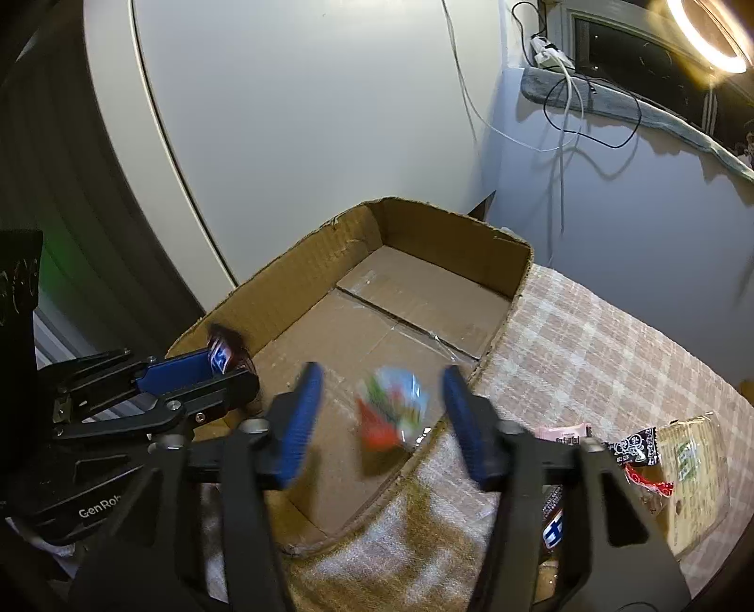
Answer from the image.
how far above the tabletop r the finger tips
7.6 centimeters
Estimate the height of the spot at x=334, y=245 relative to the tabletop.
3.9 centimeters
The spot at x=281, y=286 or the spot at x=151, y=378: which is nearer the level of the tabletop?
The spot at x=281, y=286
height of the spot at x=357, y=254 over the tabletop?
1.6 centimeters
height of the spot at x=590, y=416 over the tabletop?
0.0 centimeters
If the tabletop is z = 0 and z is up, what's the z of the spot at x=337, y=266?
2.0 centimeters
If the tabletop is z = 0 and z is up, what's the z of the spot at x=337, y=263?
2.3 centimeters
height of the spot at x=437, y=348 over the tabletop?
0.0 centimeters
